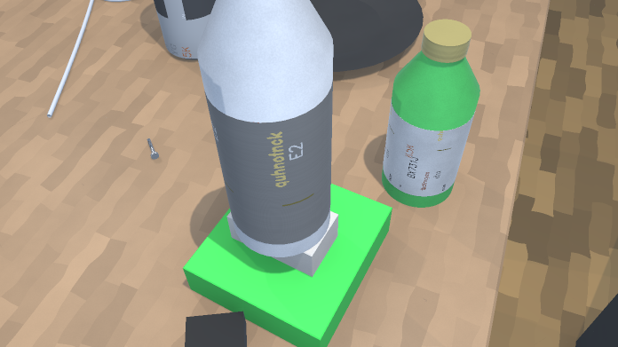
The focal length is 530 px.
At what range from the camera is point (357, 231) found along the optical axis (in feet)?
1.272

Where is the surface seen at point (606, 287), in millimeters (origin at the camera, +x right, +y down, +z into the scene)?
(781, 301, 1439)

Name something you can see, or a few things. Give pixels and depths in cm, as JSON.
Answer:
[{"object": "block", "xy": [216, 338], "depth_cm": 35.1}, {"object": "bottle", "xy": [270, 99], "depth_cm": 24.0}]

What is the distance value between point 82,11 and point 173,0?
0.202 meters

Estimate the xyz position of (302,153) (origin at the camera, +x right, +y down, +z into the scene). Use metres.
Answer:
(-0.003, -0.010, 0.274)

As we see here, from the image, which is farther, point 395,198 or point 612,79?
point 612,79

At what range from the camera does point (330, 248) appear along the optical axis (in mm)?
378

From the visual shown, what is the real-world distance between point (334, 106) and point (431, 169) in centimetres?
15.1

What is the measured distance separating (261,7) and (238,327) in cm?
22.1

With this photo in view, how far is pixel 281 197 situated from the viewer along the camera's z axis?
0.295 m

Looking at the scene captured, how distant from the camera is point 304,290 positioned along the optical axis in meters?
0.357

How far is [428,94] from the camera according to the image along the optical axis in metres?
0.359

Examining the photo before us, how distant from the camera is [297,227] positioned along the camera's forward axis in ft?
1.052

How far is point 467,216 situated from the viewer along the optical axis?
434 millimetres

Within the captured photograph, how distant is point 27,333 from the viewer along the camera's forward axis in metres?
0.373

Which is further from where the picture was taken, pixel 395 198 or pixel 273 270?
pixel 395 198

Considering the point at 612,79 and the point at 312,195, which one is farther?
the point at 612,79

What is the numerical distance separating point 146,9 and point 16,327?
416 millimetres
